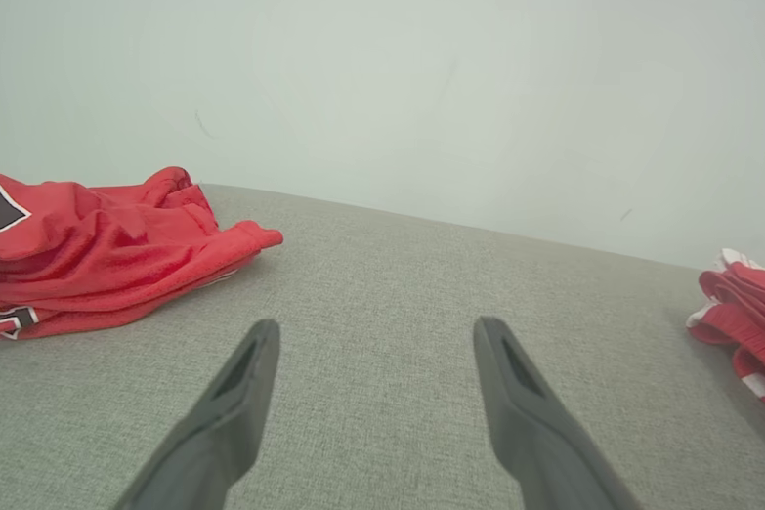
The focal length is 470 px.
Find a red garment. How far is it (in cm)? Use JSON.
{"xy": [24, 262], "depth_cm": 24.4}
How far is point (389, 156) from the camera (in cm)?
62.5
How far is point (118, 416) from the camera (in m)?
0.226
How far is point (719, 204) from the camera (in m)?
0.598
